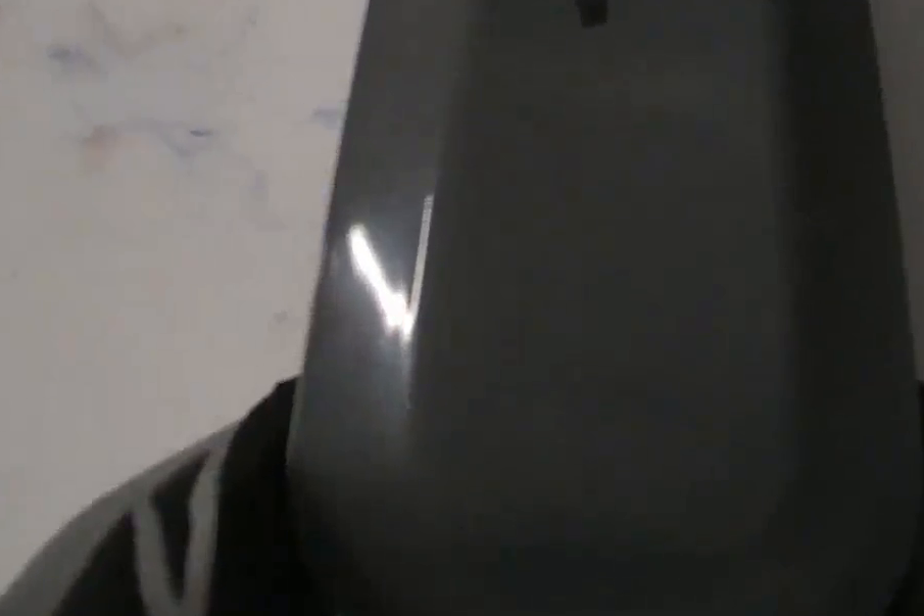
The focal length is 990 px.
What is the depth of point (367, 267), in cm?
9.6
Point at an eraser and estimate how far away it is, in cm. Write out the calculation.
Position in the image: (598, 221)
Opposite edges: (327, 220), (898, 220)
Span in pixels = 898 - 327 = 571 px
Real span ~ 6.0 cm
Distance = focal length * real span / span in pixels = 990 * 6.0 / 571 = 10.4 cm
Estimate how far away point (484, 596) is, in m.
0.081
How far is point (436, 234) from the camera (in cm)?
9.5
